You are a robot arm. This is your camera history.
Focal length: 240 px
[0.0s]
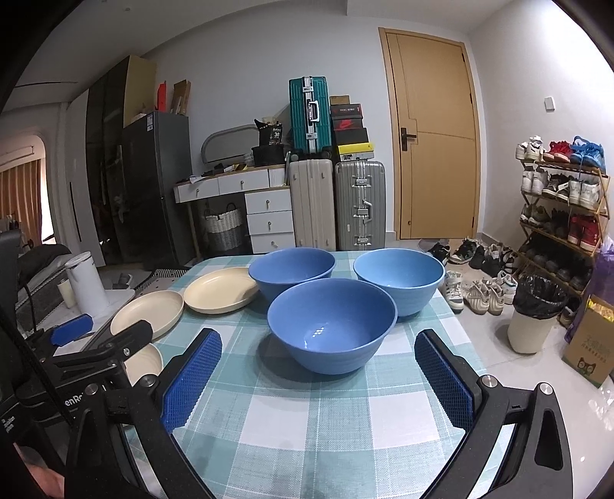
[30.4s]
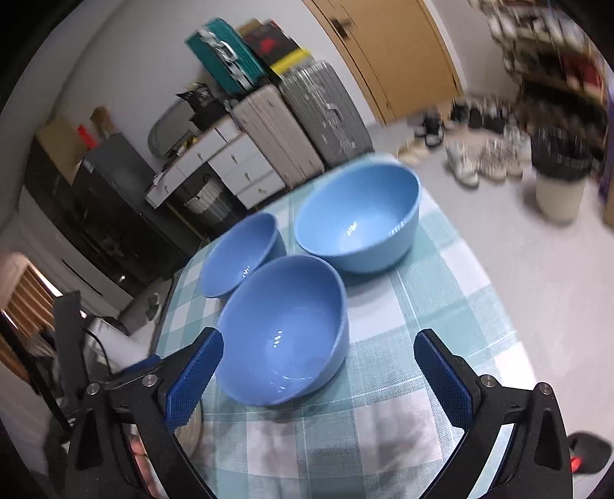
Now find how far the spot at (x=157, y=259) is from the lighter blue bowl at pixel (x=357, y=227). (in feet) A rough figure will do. 7 feet
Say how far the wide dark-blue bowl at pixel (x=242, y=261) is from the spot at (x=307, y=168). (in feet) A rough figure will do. 4 feet
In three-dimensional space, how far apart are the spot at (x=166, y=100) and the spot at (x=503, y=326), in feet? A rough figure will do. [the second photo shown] 8 feet
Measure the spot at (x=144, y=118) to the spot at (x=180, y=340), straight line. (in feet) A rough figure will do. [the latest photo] 7 feet
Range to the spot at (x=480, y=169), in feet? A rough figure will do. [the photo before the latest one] 6 feet
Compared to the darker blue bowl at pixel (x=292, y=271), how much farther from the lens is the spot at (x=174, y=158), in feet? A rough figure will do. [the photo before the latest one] 4 feet
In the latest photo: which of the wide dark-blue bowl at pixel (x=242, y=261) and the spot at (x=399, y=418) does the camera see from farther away The wide dark-blue bowl at pixel (x=242, y=261)
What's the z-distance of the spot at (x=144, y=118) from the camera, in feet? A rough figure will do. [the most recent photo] 4 feet
